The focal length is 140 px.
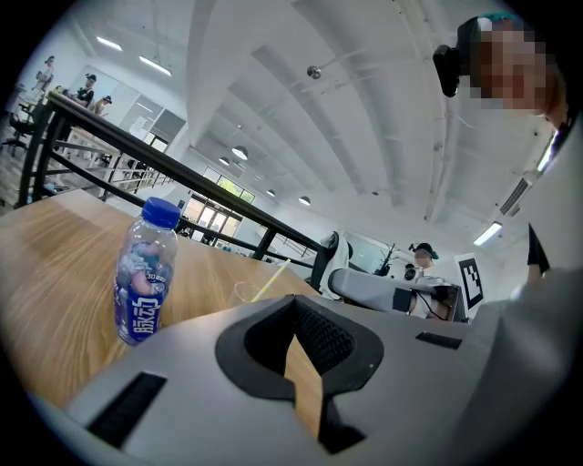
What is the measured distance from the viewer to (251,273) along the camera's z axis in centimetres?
58.7

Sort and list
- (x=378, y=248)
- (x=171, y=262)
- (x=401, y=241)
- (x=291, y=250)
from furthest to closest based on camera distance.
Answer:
(x=291, y=250), (x=378, y=248), (x=401, y=241), (x=171, y=262)

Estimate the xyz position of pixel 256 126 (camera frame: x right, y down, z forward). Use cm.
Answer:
(-127.4, -360.0, 399.0)

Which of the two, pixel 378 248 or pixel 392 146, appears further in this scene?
pixel 378 248

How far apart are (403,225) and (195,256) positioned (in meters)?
5.84

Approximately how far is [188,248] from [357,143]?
4162mm

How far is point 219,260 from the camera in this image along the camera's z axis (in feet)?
1.71

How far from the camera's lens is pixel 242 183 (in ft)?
22.31

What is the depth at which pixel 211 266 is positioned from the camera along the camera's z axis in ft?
1.48

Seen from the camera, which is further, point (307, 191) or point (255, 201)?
point (255, 201)

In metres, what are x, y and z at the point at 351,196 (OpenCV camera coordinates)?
(2.456, -1.513, 5.541)

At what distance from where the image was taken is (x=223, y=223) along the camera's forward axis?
665.4 cm

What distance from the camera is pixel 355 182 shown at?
186.62 inches

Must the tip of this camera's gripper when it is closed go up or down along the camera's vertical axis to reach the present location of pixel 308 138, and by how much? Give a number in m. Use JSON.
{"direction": "up", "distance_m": 2.938}

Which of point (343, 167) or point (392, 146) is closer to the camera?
point (392, 146)

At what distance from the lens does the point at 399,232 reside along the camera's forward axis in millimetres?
4369

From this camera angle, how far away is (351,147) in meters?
3.40

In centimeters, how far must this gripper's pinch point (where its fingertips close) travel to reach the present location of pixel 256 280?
49.5

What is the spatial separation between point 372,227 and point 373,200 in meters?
1.07

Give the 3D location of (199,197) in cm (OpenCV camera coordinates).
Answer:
(-500.7, -184.9, 645.4)

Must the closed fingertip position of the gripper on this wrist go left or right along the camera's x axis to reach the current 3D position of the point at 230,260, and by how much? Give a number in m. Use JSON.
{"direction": "left", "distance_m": 0.291}

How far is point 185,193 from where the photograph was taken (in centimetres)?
606.2

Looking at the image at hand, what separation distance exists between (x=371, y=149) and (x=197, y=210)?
8033 mm

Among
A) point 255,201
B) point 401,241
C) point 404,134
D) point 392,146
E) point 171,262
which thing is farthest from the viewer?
point 255,201

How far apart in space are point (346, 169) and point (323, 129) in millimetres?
1598

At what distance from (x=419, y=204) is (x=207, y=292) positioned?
5.54 m

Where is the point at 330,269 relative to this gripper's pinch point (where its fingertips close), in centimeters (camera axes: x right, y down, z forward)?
(25.4, 22.2, 84.1)
